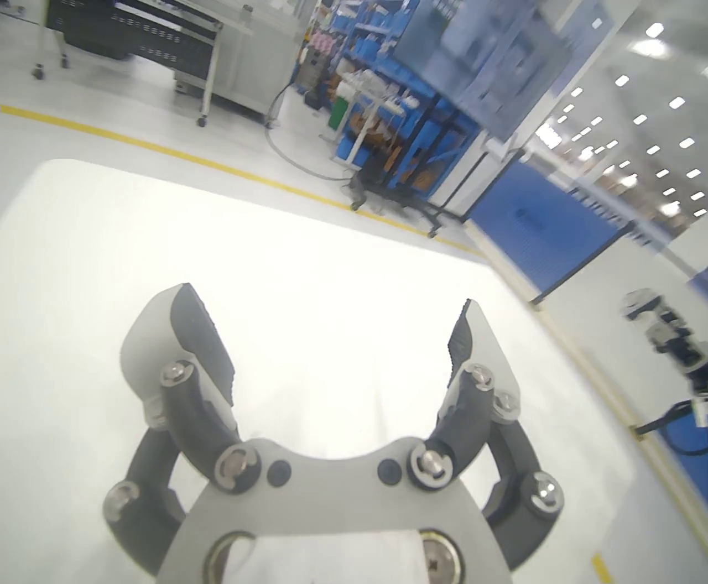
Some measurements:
the point at [249, 151] z-depth	2169 millimeters.
the point at [107, 303] z-depth	229 millimeters.
the point at [115, 238] z-depth	275 millimeters.
